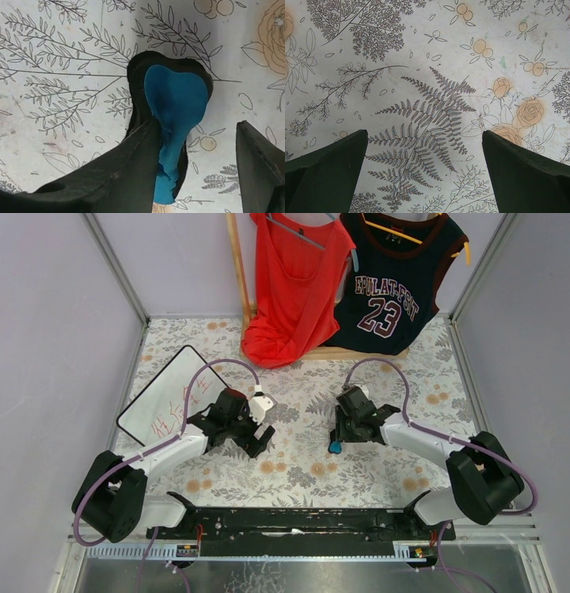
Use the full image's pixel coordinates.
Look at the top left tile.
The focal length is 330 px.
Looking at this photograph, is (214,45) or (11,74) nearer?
(214,45)

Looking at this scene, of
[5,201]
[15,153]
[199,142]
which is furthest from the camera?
[15,153]

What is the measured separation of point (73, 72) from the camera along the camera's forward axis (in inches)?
7.47

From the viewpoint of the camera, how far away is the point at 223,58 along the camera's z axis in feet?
0.525

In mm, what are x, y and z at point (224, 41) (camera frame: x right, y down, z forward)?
(40, -32, 156)

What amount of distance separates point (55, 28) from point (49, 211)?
0.483ft

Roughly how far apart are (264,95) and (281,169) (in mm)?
85

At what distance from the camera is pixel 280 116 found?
16.3 centimetres

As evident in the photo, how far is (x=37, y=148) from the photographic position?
0.221 m

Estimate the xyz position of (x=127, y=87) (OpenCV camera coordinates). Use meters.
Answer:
(-0.008, -0.011, 0.183)

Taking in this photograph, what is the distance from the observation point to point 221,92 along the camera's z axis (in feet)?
0.551

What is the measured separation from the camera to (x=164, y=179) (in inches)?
6.23

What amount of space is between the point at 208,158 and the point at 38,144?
10.7 centimetres

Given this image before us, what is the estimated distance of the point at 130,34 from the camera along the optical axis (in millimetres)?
170

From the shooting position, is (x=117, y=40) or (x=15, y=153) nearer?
(x=117, y=40)

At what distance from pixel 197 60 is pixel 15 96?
11.2cm

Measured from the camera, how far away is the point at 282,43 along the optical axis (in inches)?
5.82
